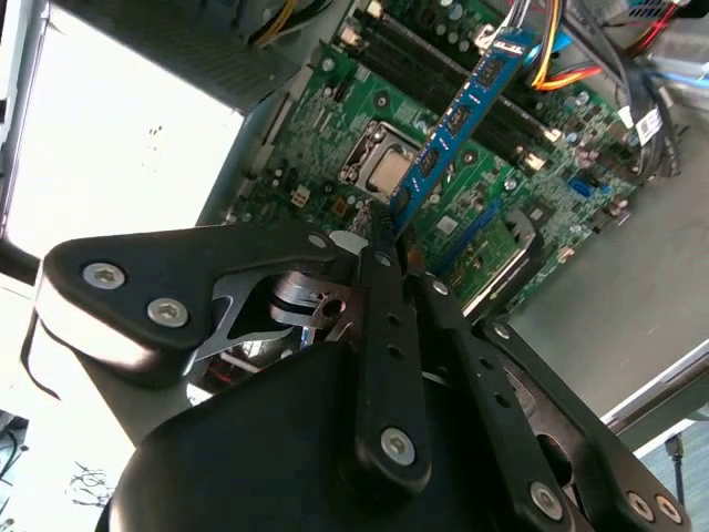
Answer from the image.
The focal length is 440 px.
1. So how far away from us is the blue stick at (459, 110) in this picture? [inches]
It's 6.0 inches away.
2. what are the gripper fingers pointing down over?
a green circuit board
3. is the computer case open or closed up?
open, insides exposed
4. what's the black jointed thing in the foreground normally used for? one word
gripping
